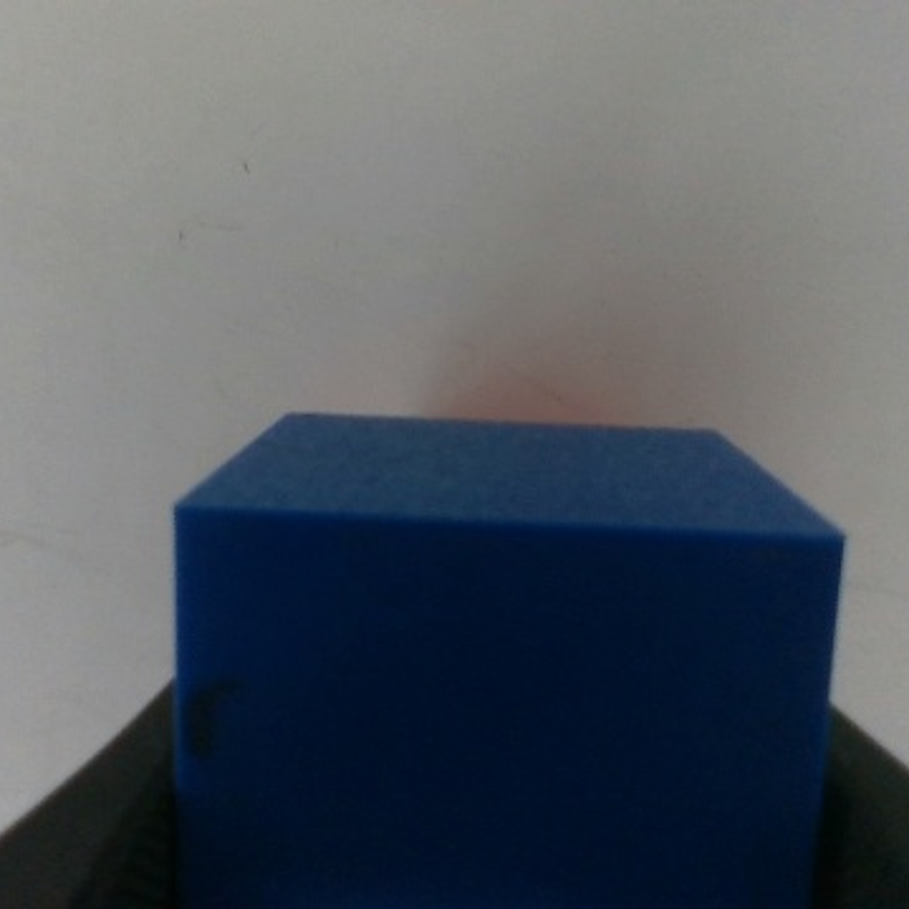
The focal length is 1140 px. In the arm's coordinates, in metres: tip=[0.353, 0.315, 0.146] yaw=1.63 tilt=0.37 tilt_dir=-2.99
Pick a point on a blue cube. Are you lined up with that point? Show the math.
Blue cube: at (501, 662)
Spot straight below the gripper: (472, 768)
Offset right in the picture: about 0.002 m
Offset up in the picture: about 0.015 m
Picture right, in the arm's axes = (cos(yaw), sin(yaw)) = (cos(1.63), sin(1.63)) = (-0.059, 0.998)
Picture up, in the arm's axes = (-sin(yaw), cos(yaw)) = (-0.998, -0.059)
Move = offset right * picture right + offset up * picture up = 0.002 * (-0.059, 0.998) + 0.015 * (-0.998, -0.059) = (-0.015, 0.001) m
New position = tip + move = (0.353, 0.315) + (-0.015, 0.001) = (0.338, 0.316) m
Length of the move = sqrt((-0.015)^2 + 0.001^2) = 0.015 m
Lined up (within 0.02 m)? 0.015 < 0.02, so yes
